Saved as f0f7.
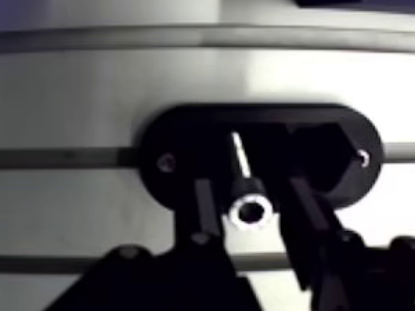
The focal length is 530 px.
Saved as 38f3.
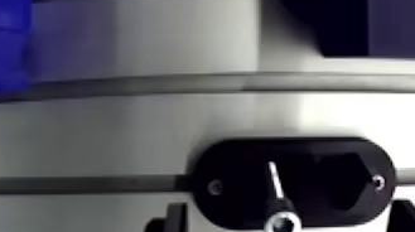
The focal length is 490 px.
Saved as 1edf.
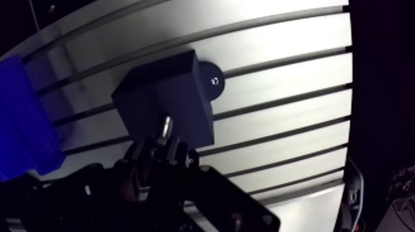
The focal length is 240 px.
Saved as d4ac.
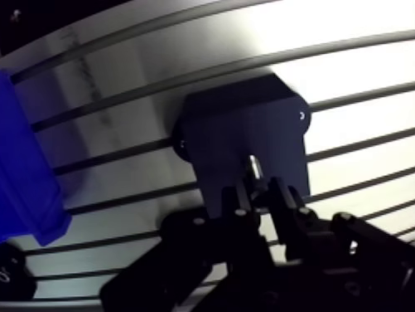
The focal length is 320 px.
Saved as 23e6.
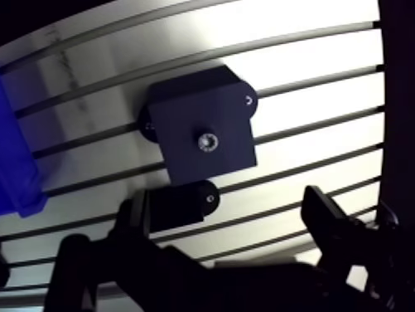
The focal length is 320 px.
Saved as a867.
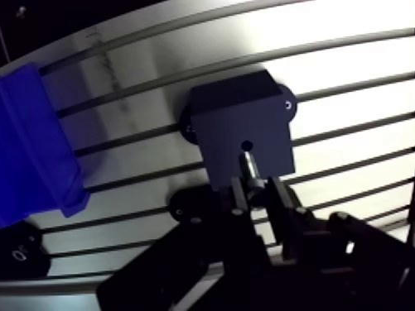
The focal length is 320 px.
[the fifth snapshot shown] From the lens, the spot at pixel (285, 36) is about 296 millimeters away.
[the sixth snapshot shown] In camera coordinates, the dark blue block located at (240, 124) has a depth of 245 millimeters.
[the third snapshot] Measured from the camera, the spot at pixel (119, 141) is 314 millimeters away.
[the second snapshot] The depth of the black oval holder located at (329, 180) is 230 millimeters.
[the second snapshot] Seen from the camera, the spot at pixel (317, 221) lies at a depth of 232 millimeters.
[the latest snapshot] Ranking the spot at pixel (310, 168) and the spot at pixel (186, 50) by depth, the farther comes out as the spot at pixel (310, 168).
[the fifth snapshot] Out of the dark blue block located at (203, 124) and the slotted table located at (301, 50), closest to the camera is the dark blue block.
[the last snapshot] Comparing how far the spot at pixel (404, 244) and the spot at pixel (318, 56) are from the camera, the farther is the spot at pixel (318, 56).
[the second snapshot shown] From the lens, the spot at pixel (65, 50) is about 236 millimeters away.
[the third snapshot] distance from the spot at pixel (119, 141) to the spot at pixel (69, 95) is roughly 93 millimeters
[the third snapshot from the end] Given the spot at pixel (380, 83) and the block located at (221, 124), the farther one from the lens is the spot at pixel (380, 83).
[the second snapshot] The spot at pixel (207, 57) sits 236 millimeters from the camera.
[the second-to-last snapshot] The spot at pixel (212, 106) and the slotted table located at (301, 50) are 129 millimeters apart.
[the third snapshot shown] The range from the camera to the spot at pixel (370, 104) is 1357 millimeters.
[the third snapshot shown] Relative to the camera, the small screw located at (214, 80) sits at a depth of 255 millimeters.
